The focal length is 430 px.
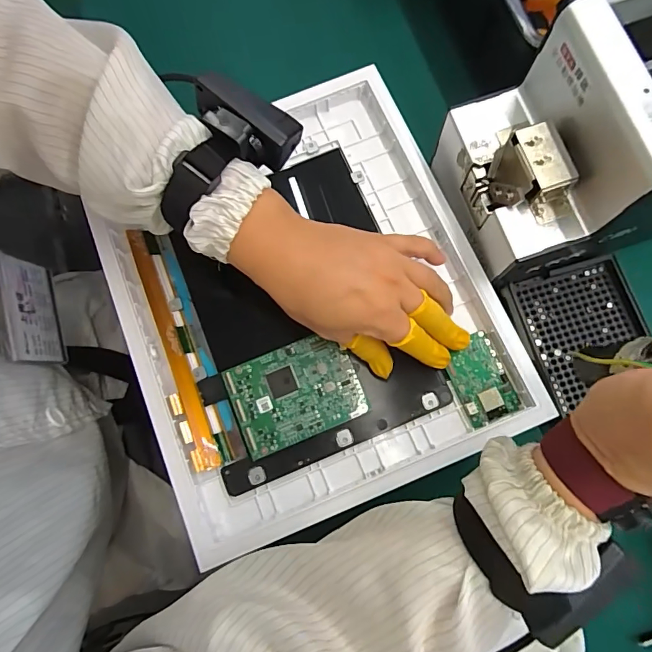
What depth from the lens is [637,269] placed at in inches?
14.36

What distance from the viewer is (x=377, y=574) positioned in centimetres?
23.5

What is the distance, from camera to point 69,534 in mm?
278

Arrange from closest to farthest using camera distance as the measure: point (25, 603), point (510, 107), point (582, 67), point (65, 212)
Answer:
point (25, 603)
point (582, 67)
point (510, 107)
point (65, 212)

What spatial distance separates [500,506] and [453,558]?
4.3 centimetres

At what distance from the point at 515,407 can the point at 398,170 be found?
0.708 feet

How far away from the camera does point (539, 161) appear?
0.919 ft

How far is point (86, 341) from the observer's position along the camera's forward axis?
1.770 ft

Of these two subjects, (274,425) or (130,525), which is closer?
(274,425)

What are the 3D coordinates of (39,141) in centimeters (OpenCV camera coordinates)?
(-16.6, -10.7, 25.2)

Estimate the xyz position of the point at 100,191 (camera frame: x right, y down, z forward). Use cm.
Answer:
(-13.5, -8.1, 26.0)

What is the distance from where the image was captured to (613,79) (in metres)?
0.24

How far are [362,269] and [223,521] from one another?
20.8cm

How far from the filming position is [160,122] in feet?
0.84

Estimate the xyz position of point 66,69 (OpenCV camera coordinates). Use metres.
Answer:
(-0.143, -0.141, 0.240)

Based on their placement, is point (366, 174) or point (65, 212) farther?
point (65, 212)

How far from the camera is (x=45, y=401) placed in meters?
0.36

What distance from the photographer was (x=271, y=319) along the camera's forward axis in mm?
440

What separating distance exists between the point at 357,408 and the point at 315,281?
4.17 inches

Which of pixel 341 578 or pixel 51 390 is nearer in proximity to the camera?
pixel 341 578

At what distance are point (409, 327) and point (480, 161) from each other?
0.427 feet

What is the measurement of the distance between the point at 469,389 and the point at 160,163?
0.854 ft

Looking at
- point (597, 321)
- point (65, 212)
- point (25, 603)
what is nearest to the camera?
point (25, 603)
